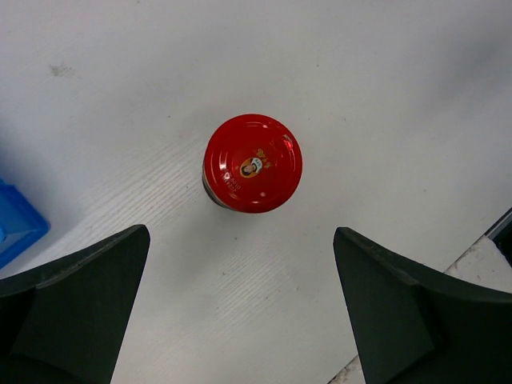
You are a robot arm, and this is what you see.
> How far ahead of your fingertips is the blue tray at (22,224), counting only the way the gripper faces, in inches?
Around 2.6 in.
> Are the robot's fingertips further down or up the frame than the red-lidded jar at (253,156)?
Down.
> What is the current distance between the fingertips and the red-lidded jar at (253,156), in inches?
Around 2.5 in.
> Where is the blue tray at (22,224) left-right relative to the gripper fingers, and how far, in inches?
Left: 7.5 in.
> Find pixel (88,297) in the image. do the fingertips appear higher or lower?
Higher.
